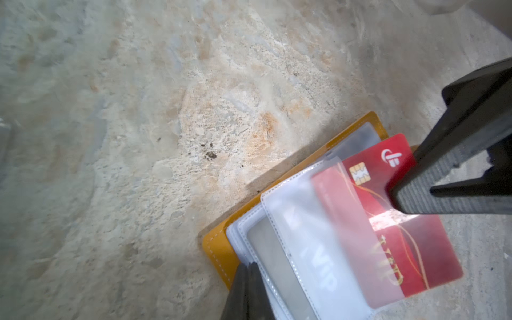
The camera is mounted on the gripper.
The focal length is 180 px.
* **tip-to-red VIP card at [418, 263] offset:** 10 cm right, 0 cm up, 0 cm forward
